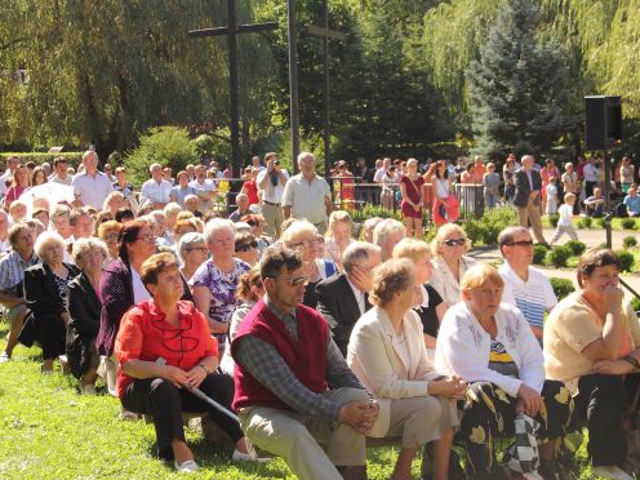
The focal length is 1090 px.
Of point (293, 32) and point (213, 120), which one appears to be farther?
point (213, 120)

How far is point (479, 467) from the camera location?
6.10 m

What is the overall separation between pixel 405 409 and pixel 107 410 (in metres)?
2.66

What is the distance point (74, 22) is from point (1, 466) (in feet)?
77.3

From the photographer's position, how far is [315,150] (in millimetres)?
30383

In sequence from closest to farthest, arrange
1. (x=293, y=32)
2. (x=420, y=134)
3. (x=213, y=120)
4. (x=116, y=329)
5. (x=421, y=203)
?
(x=116, y=329) < (x=293, y=32) < (x=421, y=203) < (x=213, y=120) < (x=420, y=134)

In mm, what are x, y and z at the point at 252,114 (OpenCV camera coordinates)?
(-1996, -3708, 32211)

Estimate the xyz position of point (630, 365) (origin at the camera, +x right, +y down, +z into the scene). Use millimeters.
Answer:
(1851, 750, 6461)

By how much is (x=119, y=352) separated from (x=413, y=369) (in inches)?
69.5

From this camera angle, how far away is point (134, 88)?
95.5ft

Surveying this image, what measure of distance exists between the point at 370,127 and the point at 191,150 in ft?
57.0

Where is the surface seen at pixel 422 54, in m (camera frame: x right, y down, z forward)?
(4.14, -7.48, 44.03)

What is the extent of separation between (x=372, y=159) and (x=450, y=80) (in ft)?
17.7

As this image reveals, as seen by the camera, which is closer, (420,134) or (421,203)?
(421,203)

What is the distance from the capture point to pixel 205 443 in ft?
22.8

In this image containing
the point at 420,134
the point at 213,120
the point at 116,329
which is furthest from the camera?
the point at 420,134

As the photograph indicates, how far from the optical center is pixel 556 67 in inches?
1369

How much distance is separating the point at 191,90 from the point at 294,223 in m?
22.1

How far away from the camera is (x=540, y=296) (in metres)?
7.66

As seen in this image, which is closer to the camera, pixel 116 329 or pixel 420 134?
pixel 116 329

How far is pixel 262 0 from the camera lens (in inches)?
1529

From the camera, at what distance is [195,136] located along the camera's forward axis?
38.3m

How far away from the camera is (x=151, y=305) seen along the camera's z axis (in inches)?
262
